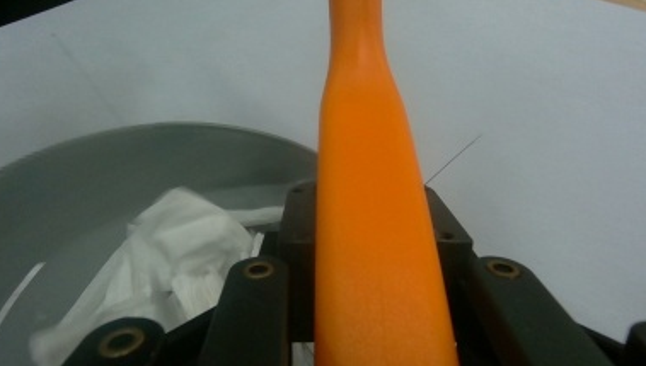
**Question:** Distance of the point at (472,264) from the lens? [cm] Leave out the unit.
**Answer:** 7.5

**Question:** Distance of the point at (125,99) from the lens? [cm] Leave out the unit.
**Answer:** 23.2

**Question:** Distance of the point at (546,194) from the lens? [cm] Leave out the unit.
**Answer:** 16.3

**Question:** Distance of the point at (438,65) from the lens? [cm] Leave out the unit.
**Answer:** 22.6

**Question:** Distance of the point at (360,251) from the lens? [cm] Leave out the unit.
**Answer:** 7.3

